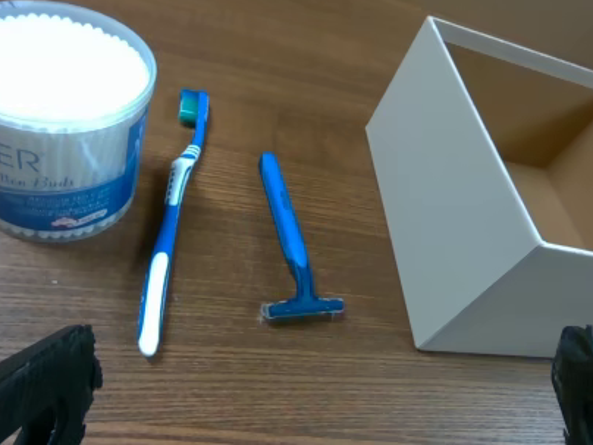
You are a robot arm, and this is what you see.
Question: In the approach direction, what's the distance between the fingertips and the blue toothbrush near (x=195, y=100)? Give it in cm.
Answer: It's 24.0 centimeters.

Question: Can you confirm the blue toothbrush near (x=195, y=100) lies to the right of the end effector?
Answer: Nope

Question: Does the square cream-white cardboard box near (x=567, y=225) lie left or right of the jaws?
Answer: My answer: right.

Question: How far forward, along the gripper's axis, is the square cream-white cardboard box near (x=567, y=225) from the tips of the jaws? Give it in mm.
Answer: Still 267 millimeters.

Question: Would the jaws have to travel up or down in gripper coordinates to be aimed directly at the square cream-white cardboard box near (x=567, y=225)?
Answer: It's down.

